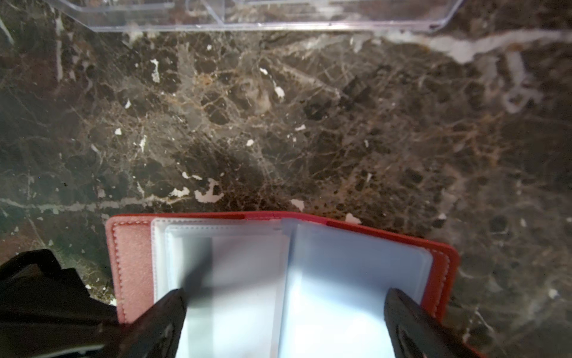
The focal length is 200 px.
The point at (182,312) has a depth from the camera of 0.091 meters.
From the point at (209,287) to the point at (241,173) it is 0.056 meters.
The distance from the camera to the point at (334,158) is 0.099 meters.
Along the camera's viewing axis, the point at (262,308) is 0.103 meters out.
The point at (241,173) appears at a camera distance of 0.115 meters.
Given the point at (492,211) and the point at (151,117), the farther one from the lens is the point at (151,117).
